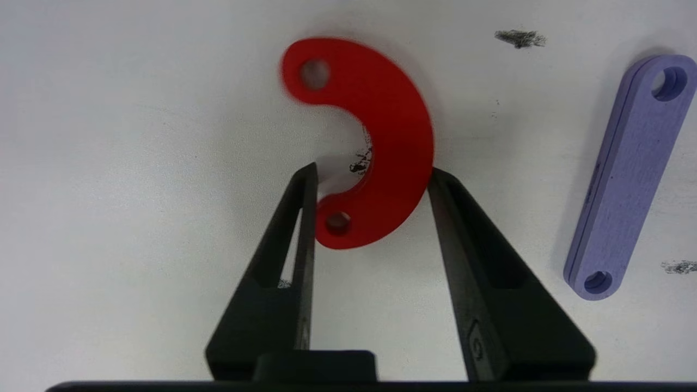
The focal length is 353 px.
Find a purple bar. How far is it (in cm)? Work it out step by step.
Pixel: (625, 174)
Edges: (576, 294), (670, 54)
Size in the image = sqrt((670 - 576)^2 + (294 - 54)^2) = 258 px
True size: about 8.6 cm
Distance from the camera = focal length * true size / size in the image = 353 * 8.6 / 258 = 11.8 cm
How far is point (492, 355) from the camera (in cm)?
7.0
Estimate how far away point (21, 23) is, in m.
0.112
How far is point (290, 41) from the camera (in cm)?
11.2
